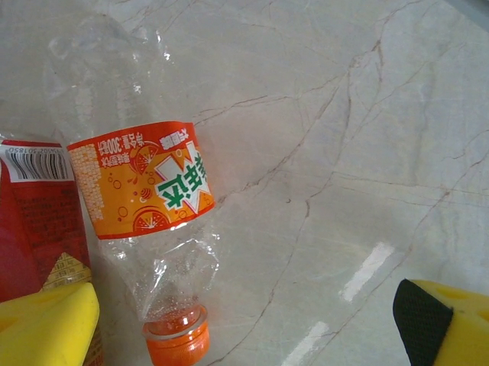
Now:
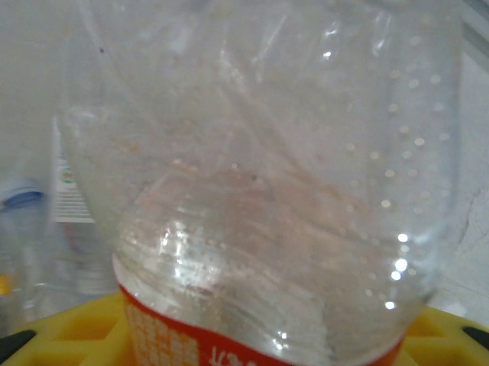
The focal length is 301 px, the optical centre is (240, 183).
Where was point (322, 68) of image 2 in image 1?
out of view
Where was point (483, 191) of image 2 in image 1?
[358, 59]
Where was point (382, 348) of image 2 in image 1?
on the gripper
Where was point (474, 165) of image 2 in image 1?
[342, 31]
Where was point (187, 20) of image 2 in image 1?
out of view
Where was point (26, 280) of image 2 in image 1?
out of view
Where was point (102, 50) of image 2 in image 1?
out of view
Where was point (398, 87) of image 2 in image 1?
out of view
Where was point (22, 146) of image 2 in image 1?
out of view
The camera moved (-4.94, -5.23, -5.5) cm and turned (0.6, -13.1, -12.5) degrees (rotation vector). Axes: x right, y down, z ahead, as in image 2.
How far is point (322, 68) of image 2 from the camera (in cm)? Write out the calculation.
Match in image 1: out of view, so can't triangulate
Estimated depth ~ 22.9 cm
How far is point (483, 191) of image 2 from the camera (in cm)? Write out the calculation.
Match in image 1: (358, 59)
Lens distortion: small
Corrected for the turn = (358, 59) rotated by (-0.6, 13.1, 12.5) degrees = (475, 86)
Parallax in y = 86 - 191 = -105 px
Pixels from centre = 86 - 183 = -97 px
Depth = (focal length * move down - pixels from centre * move ahead) / parallax = (301 * (-5.23) - (-97) * (-5.5)) / (-105) = (-1574.23 - 533.5) / (-105) = -2107.73 / (-105) = 20.1 cm
